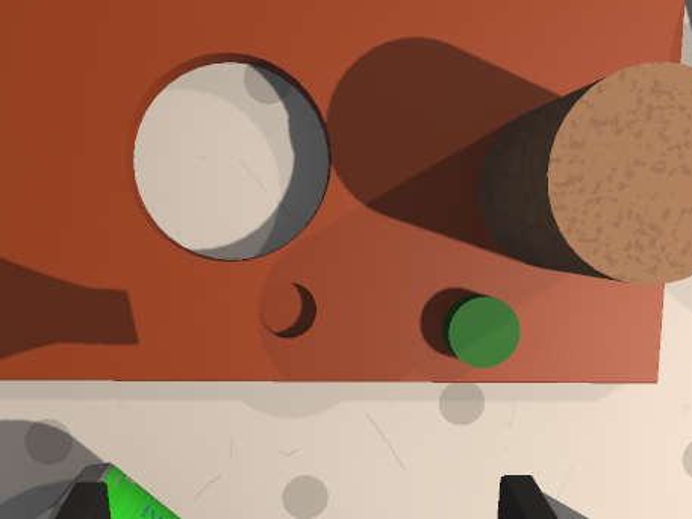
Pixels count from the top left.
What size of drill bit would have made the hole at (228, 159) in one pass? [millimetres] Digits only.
54
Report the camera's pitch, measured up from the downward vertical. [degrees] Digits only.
7
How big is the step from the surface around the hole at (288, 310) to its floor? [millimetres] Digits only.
4
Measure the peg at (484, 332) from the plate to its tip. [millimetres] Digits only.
7
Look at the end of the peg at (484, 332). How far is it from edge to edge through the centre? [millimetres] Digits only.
19
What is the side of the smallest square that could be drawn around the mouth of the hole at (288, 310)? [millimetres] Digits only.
15
